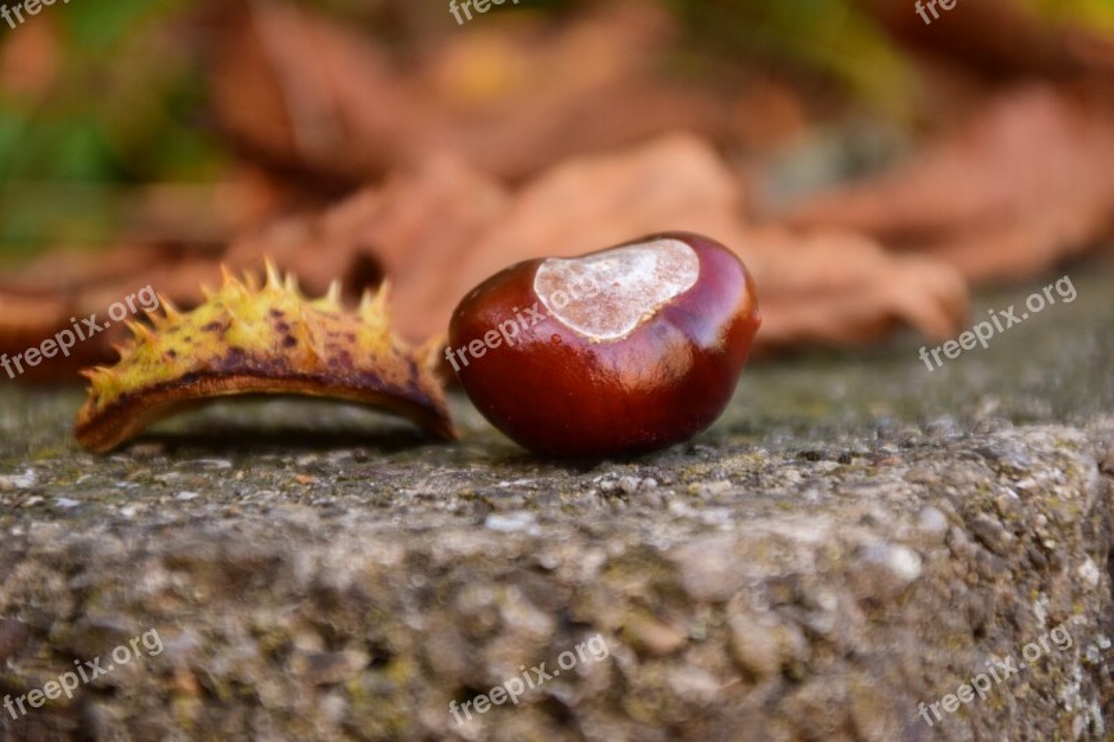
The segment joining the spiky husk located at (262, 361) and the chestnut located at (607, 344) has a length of 4 cm.
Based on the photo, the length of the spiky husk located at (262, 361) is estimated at 4 cm.
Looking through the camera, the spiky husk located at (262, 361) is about 22 cm away.
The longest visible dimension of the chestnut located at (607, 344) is 3 cm.
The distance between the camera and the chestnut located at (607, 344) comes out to 21 cm.
